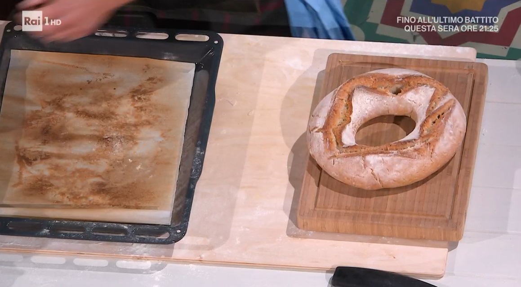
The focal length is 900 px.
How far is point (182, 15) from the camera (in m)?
2.020
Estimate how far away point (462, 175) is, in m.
1.586
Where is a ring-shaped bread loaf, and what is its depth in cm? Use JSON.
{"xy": [393, 155], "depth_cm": 155.5}
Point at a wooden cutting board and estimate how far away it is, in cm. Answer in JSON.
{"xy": [411, 200], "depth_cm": 158.4}
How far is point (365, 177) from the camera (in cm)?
156.1
